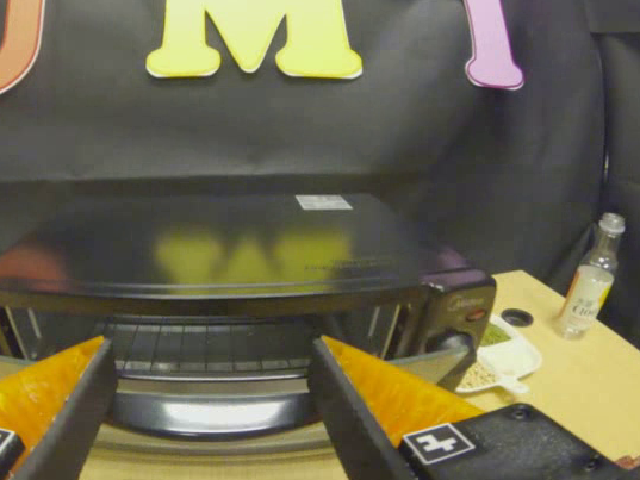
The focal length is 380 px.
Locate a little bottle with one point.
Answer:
(590,276)

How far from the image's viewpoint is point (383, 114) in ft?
1.992

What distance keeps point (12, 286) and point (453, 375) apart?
290 millimetres

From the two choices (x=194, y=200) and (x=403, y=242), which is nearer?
(x=403, y=242)

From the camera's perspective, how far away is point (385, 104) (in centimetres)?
60.3

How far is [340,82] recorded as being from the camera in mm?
573

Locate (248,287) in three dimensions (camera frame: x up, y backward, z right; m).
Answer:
(-0.030, -0.205, -0.038)

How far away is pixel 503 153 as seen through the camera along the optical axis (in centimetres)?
70.5

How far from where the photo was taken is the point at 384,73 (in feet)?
1.925

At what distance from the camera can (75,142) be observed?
471 mm

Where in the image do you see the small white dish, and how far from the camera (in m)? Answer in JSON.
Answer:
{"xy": [501, 360], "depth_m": 0.405}

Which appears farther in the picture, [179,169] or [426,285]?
[179,169]

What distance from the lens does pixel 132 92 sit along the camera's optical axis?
18.87 inches

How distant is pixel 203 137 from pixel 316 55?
0.240 metres

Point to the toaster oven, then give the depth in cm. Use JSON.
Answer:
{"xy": [227, 288], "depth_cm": 20.0}

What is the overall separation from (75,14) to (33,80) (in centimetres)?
14.2

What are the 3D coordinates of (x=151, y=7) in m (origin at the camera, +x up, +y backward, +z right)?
(0.412, -0.444, -0.237)

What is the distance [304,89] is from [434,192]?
0.314 m

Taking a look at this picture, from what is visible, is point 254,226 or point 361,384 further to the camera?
point 254,226

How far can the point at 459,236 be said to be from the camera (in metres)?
0.737
